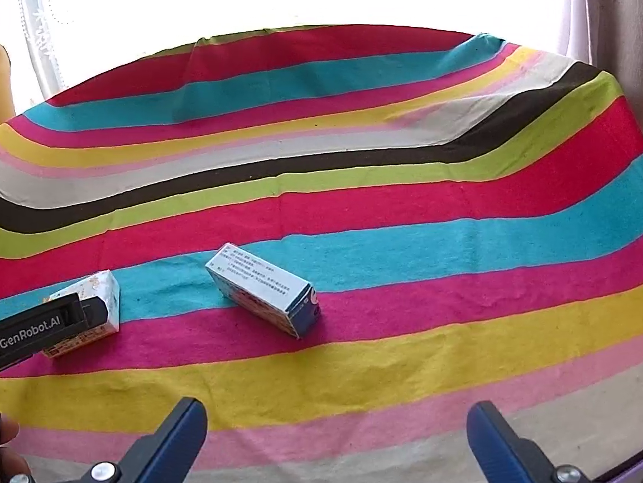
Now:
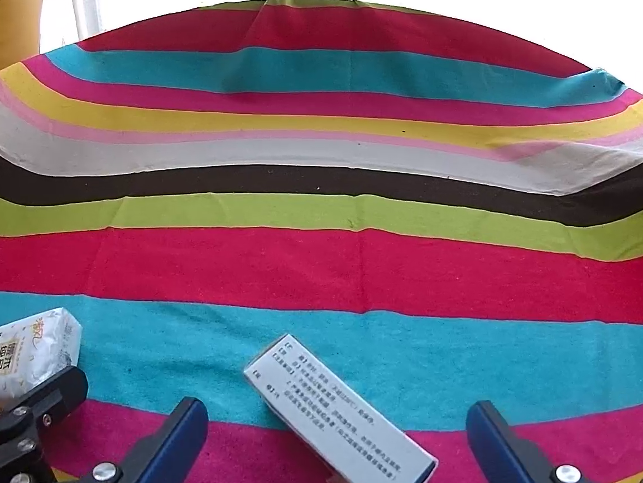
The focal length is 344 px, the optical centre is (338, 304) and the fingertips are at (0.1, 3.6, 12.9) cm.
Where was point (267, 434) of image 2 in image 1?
[224, 310]
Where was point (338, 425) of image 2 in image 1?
[255, 275]
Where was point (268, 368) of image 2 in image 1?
[217, 260]
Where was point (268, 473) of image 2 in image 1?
[227, 331]
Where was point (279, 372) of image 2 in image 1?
[223, 260]
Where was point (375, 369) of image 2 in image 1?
[289, 265]
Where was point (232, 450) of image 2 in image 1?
[204, 324]
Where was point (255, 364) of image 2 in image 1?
[211, 260]
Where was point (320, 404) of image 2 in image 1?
[245, 268]
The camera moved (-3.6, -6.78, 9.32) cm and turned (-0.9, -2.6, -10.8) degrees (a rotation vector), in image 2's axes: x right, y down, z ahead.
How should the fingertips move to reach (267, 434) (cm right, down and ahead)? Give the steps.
Match in image 1: (224, 310)
Lens distortion: small
Corrected for the turn = (224, 310) rotated by (0.9, 2.6, 10.8) degrees = (242, 285)
Parallax in y = 285 − 434 = -149 px
Pixels from centre = 285 − 304 = -19 px
Depth = (focal length × move down − pixels from centre × move ahead) ÷ parallax = (344 × (-6.78) − (-19) × 9.32) ÷ (-149) = (-2332.32 − (-177.08)) ÷ (-149) = -2155.24 ÷ (-149) = 14.5 cm
Right of the camera ≈ -3.2 cm
Down from the camera ≈ 5.8 cm
From the fingertips = (right, down, depth) − fingertips = (-3.2, 5.8, 14.5) − (0.1, 3.6, 12.9) = (-3.3, 2.2, 1.6) cm
Between the fingers? no
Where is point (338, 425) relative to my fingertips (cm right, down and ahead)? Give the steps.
Match in image 1: (255, 275)
Lens distortion: small
Corrected for the turn = (255, 275) rotated by (0.9, 2.6, 10.8) degrees = (278, 256)
Parallax in y = 256 − 425 = -169 px
Pixels from centre = 256 − 304 = -48 px
Depth = (focal length × move down − pixels from centre × move ahead) ÷ parallax = (344 × (-6.78) − (-48) × 9.32) ÷ (-169) = (-2332.32 − (-447.36)) ÷ (-169) = -1884.96 ÷ (-169) = 11.2 cm
Right of the camera ≈ 0.0 cm
Down from the camera ≈ 4.1 cm
From the fingertips = (right, down, depth) − fingertips = (0.0, 4.1, 11.2) − (0.1, 3.6, 12.9) = (-0.1, 0.5, -1.7) cm
Between the fingers? yes
